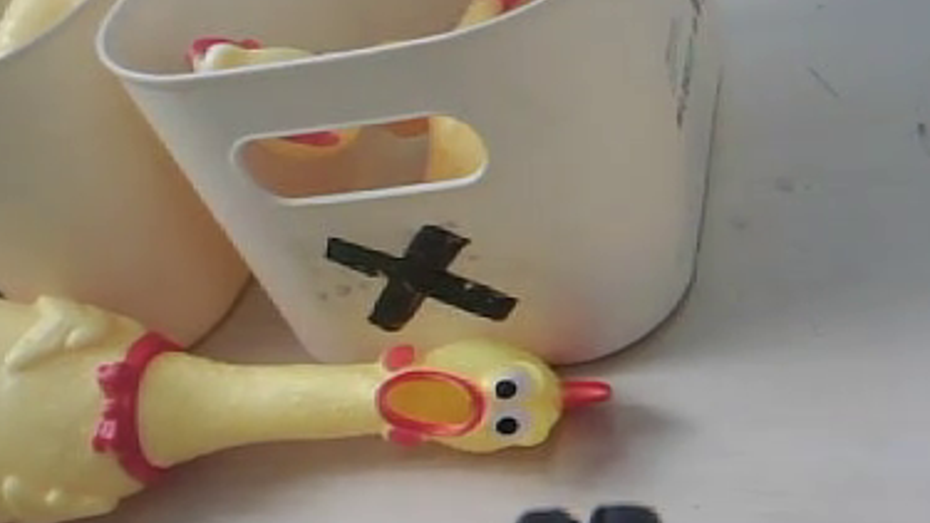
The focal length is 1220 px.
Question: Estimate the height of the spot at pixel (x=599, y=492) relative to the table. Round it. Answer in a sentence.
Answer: Relative to the table, the height of the spot at pixel (x=599, y=492) is 0 cm.

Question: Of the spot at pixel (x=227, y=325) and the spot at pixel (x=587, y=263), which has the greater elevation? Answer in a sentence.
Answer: The one that's higher is the spot at pixel (x=587, y=263).

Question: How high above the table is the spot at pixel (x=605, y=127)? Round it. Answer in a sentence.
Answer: Relative to the table, the height of the spot at pixel (x=605, y=127) is 9 cm.

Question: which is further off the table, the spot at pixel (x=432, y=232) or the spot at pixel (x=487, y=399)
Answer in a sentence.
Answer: Of the spot at pixel (x=432, y=232) and the spot at pixel (x=487, y=399), the spot at pixel (x=432, y=232) is higher.

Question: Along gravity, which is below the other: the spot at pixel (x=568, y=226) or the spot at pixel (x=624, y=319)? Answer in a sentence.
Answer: Of the spot at pixel (x=568, y=226) and the spot at pixel (x=624, y=319), the spot at pixel (x=624, y=319) is lower.

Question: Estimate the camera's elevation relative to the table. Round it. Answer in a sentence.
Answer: The camera is 29 cm above the table.

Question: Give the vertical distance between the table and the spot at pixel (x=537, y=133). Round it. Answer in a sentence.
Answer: Relative to the table, the height of the spot at pixel (x=537, y=133) is 10 cm.

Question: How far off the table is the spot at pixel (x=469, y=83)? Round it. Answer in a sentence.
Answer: The spot at pixel (x=469, y=83) is 13 cm above the table.

